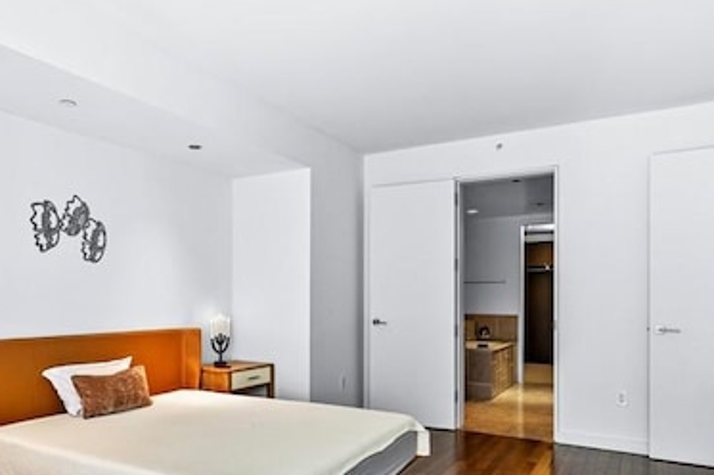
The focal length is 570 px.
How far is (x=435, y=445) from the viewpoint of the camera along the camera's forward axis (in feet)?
15.4

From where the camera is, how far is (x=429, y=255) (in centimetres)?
548

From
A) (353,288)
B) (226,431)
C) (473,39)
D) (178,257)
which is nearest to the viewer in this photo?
(226,431)

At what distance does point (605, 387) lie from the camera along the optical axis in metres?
4.80

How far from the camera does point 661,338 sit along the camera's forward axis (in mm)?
4511

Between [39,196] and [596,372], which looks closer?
[39,196]

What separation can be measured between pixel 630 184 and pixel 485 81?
164 centimetres

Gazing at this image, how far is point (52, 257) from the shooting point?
3487 mm

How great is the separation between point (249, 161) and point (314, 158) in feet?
2.03

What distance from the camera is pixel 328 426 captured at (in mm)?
3040

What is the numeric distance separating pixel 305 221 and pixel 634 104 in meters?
2.60

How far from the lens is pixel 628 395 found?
4716 mm

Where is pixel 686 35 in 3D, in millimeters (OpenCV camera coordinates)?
(1739, -1064, 3517)

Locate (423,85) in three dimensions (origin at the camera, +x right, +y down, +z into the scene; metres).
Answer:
(0.41, -1.00, 4.07)

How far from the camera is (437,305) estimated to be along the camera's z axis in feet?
17.7

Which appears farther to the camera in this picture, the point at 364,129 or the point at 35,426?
the point at 364,129

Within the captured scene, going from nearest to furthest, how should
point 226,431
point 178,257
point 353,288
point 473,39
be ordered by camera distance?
point 226,431
point 473,39
point 178,257
point 353,288

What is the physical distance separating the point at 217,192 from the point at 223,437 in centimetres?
280

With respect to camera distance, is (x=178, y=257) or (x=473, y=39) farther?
(x=178, y=257)

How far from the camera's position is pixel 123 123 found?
3532 millimetres

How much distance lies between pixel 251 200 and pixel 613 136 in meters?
2.99

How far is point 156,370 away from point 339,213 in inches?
88.1

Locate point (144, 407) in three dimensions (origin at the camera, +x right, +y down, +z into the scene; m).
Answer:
(-1.36, 1.08, 3.42)
